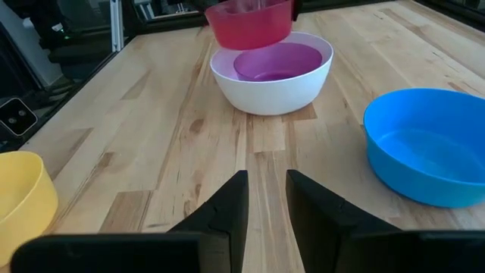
To put the yellow bowl near (17, 161) at the image centre by sliding the object itself, should it move right or left?
Right
Splitting the image down the middle and listing items per half, on which half's list, right or left, does the yellow bowl near (17, 161) appear?
Left
Which direction of camera yaw, left or right, would bring the blue bowl near (425, 121) closer to the middle of the image?
Right
